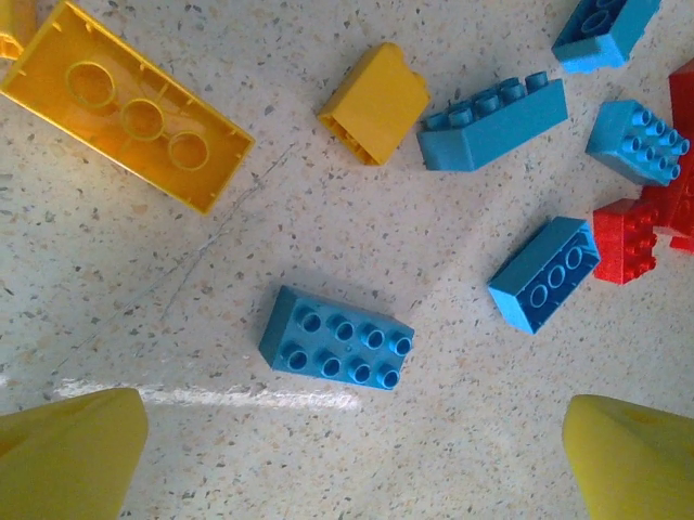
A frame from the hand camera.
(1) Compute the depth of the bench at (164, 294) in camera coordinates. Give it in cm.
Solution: Maybe 16.3 centimeters.
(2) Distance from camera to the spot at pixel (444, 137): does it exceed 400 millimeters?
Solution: No.
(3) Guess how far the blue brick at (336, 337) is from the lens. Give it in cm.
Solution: It's 17.3 centimeters away.
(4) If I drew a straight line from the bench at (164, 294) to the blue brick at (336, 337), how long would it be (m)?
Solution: Estimated: 0.070 meters.
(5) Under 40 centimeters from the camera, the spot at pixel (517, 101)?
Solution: Yes.
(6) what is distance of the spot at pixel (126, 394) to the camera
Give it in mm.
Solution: Close to 87 millimeters.
